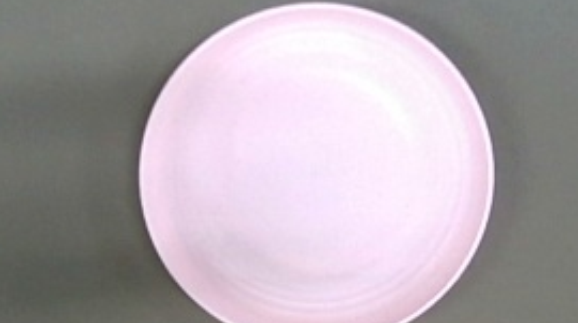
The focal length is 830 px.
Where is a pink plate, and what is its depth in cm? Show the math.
Location: (315, 174)
Opposite edges: (140, 175), (493, 175)
Span in pixels = 493 - 140 = 353 px
Actual span ≈ 19.7 cm
Depth = focal length · actual span / span in pixels = 830 · 19.7 / 353 = 46.3 cm
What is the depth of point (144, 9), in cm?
45.9
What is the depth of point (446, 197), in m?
0.480
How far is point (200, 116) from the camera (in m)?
0.464
